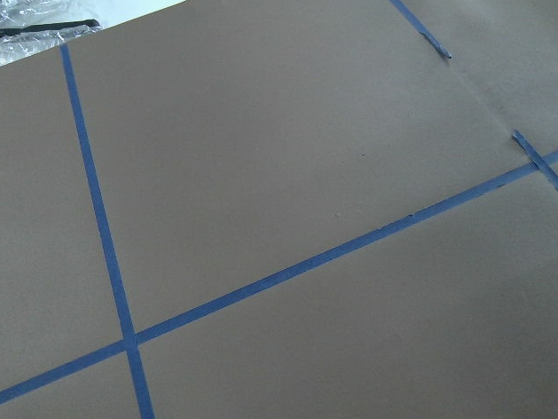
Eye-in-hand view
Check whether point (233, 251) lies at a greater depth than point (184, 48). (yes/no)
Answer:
no
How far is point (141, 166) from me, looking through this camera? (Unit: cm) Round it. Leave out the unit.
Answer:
43
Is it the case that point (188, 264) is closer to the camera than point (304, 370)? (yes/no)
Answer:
no
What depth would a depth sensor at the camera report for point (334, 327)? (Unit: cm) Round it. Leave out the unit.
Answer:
34
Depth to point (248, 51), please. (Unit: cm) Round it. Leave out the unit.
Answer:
49
